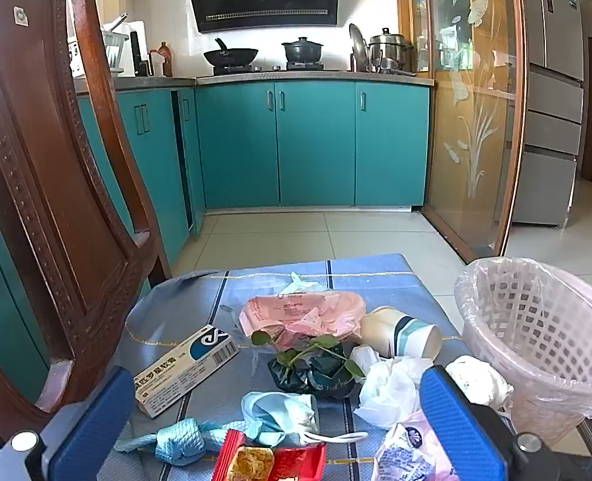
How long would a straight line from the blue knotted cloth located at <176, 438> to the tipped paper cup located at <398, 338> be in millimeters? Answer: 233 millimetres.
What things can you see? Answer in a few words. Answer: Wooden chair, medicine box, paper cup, plant sprig, crumpled tissues, waste basket, pots, fridge
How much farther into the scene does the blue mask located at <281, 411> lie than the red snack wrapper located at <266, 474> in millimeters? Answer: 47 millimetres.
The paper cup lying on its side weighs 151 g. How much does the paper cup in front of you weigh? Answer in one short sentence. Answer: The paper cup weighs 151 g.
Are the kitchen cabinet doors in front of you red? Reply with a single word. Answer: No
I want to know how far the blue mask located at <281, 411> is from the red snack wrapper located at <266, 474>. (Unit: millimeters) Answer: 58 millimetres.
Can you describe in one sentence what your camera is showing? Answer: A kitchen with a clutter of small items and rubbish on a blue cloth in the foreground, beside a wooden chair and a lined waste basket.
